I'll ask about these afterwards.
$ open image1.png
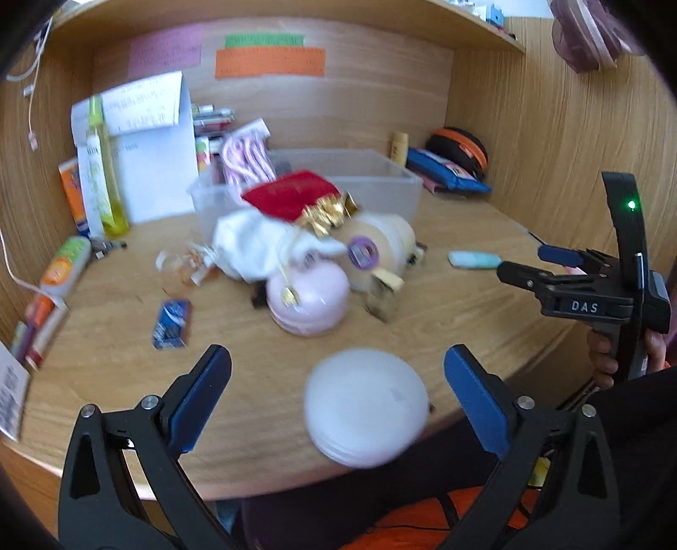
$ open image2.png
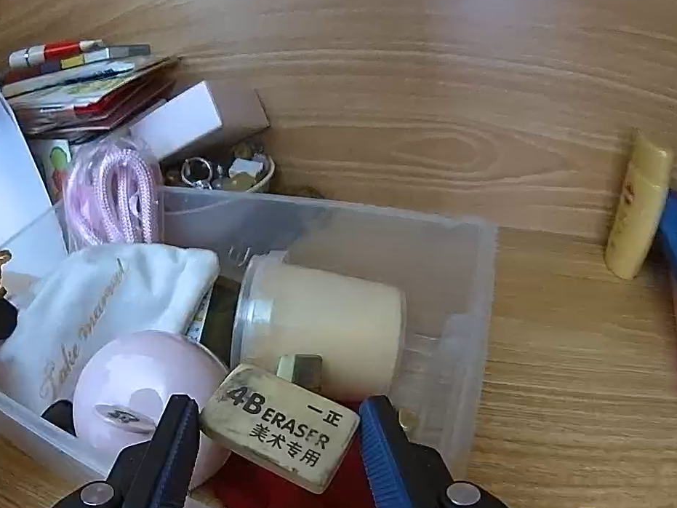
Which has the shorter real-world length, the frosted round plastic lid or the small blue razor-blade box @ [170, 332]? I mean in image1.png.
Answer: The small blue razor-blade box
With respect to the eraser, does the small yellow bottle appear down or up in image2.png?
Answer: Up
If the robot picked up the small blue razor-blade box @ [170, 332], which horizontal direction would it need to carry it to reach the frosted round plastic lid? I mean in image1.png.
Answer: Right
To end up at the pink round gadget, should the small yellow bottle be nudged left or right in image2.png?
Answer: Left
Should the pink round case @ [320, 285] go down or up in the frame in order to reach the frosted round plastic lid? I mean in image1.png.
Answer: Down
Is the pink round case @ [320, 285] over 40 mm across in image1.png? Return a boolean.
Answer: True
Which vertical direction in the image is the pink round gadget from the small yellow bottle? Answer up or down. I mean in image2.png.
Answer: Down
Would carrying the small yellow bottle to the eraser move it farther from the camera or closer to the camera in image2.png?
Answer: Closer
